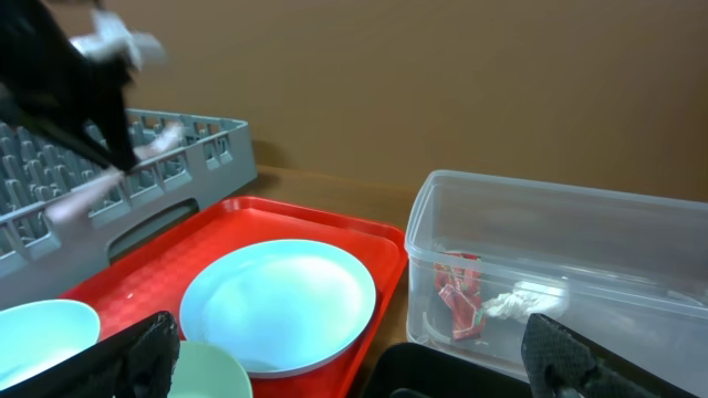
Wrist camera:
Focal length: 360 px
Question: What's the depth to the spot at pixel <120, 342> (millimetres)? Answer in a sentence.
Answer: The spot at pixel <120, 342> appears at a camera distance of 73 millimetres.

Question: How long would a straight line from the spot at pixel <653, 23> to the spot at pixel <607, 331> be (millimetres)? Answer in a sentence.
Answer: The straight-line distance between the spot at pixel <653, 23> and the spot at pixel <607, 331> is 404 millimetres.

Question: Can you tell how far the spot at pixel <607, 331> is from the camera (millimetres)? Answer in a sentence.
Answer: The depth of the spot at pixel <607, 331> is 248 millimetres.

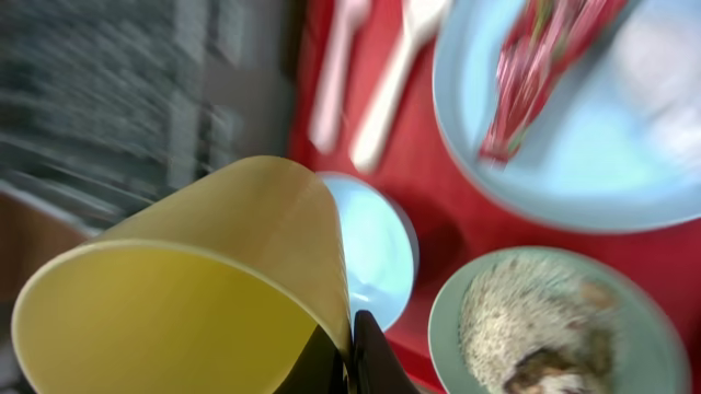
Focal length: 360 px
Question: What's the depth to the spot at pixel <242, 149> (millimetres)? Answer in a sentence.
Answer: The spot at pixel <242, 149> appears at a camera distance of 287 millimetres.

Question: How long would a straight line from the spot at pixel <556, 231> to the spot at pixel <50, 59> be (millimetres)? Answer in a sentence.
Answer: The straight-line distance between the spot at pixel <556, 231> and the spot at pixel <50, 59> is 647 millimetres.

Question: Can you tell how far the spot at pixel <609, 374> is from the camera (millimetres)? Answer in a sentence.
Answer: The depth of the spot at pixel <609, 374> is 205 millimetres.

